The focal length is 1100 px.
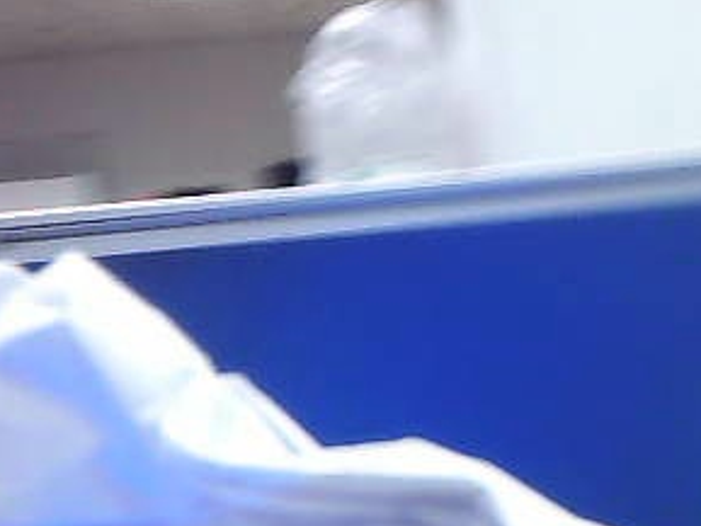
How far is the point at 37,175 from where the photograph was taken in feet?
16.972

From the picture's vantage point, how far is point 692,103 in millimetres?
1526

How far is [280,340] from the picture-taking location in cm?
50.2

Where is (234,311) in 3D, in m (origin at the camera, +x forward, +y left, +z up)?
(0.500, 0.050, -0.022)

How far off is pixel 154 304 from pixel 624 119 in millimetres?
1170

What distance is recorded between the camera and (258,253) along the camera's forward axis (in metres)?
0.500

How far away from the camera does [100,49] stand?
16.897 ft

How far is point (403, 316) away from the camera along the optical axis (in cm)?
50.2

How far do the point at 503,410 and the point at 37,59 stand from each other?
16.252ft

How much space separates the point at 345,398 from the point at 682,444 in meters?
0.162

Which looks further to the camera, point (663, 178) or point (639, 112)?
point (639, 112)

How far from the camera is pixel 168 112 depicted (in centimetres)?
513.1

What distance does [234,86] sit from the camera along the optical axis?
16.741 ft

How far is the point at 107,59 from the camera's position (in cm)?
514.8

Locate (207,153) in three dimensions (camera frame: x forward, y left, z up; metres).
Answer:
(5.114, 0.614, 0.471)

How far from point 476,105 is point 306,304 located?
116.5cm

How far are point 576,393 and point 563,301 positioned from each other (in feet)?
0.144

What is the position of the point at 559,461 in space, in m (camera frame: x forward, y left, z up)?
(0.505, -0.097, -0.093)

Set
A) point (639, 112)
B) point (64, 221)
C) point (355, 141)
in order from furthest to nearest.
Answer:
point (355, 141) > point (639, 112) > point (64, 221)

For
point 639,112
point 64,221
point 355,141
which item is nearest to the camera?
point 64,221

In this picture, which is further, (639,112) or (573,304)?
(639,112)

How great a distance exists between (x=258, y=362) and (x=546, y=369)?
131 millimetres
